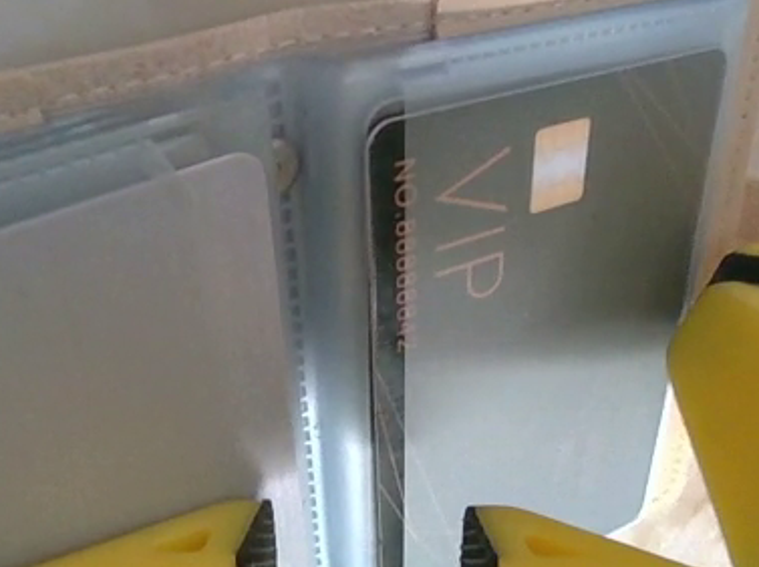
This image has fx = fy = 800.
If the card holder at x=135, y=65 were slid straight up to the top edge of the photo, would it still be in the left half? Answer: yes
To push the pale grey card at x=75, y=366 closer to the dark credit card at x=538, y=346, which way in the camera image should the gripper shove it, right or left? Answer: right
A tight bounding box around the dark credit card at x=538, y=346 must grow to also include the pale grey card at x=75, y=366. Which side edge has to be pushed outward, the left or right one? Answer: left
